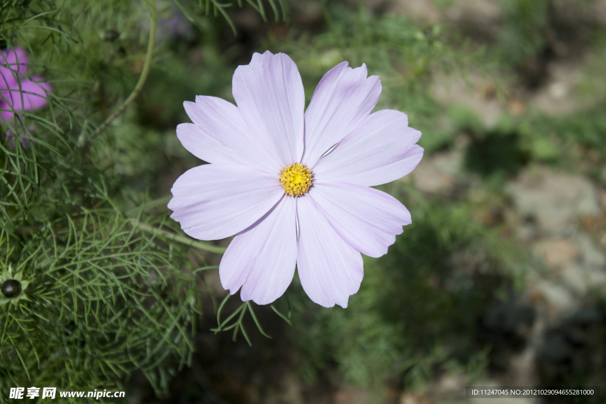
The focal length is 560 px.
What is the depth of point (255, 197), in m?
0.170
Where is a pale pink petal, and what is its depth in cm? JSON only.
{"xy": [222, 199], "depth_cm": 16.4}
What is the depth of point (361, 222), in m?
0.165
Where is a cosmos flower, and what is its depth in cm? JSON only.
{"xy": [294, 178], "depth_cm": 17.3}
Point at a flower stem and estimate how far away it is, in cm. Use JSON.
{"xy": [177, 238], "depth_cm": 18.0}
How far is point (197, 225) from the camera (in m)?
0.161
